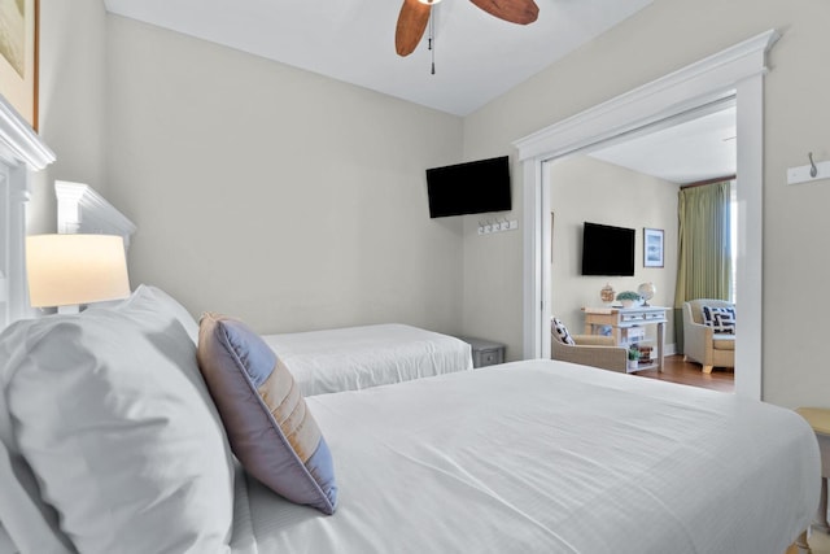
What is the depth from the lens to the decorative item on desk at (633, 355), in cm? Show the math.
Edge pixels: (633, 343), (633, 369)
True size parallel to the image plane ≈ 31.8 cm
Size in the image = 369 − 343 = 26 px
Focal length ≈ 380 px
Distance = focal length × true size / size in the image = 380 × 31.8 / 26 = 464.8 cm
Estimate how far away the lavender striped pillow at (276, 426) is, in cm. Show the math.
Edge pixels: (217, 316), (317, 510)
True size parallel to the image plane ≈ 41.9 cm
Size in the image = √((317 − 217)² + (510 − 316)²) = 218 px
Distance = focal length × true size / size in the image = 380 × 41.9 / 218 = 73.0 cm
